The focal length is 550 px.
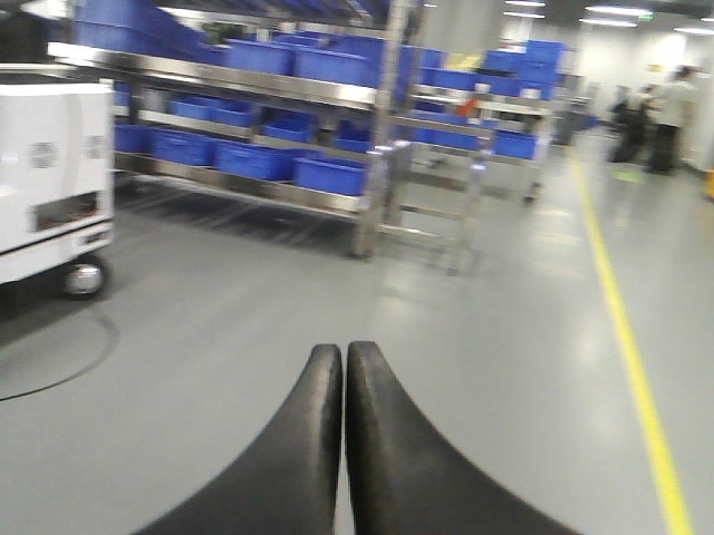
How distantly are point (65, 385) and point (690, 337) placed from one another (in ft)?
8.34

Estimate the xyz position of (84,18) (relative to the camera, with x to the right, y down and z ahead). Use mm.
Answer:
(-1435, -1233, 3032)

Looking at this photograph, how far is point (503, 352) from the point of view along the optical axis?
214.9 centimetres

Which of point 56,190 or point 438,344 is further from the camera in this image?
point 438,344

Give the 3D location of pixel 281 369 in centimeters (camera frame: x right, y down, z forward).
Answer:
(-21.6, 41.8, 183.0)

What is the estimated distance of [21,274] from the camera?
1.80 m

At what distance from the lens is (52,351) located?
5.781ft

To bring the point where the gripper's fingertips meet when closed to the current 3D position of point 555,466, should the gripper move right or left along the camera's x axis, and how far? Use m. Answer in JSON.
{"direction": "right", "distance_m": 0.582}

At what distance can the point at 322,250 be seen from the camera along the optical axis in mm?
3004

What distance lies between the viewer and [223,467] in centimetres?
136.8

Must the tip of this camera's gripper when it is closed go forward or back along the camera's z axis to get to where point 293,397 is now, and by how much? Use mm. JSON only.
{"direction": "back", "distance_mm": 31}

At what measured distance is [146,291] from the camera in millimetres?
2265

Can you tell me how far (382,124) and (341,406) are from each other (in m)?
2.73

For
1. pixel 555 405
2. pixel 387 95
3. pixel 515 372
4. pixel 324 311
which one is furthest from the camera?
pixel 387 95

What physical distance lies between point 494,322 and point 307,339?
2.831 feet

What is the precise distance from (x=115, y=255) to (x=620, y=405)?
2.19 m

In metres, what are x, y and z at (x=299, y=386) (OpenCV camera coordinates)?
(-0.008, 0.024, 0.094)

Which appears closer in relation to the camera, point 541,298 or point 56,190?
point 56,190

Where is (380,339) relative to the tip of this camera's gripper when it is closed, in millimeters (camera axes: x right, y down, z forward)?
(131, 340, 2005)

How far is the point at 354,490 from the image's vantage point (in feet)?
0.31

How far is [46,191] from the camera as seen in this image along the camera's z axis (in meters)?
1.84

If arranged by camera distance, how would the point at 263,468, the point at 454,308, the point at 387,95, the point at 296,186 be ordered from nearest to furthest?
1. the point at 263,468
2. the point at 454,308
3. the point at 387,95
4. the point at 296,186

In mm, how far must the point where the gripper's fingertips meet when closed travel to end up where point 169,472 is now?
1388

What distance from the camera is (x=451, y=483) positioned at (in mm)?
67

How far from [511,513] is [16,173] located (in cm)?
196.8

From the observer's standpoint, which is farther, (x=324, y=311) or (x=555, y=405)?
(x=324, y=311)

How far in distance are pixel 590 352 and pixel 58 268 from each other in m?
2.10
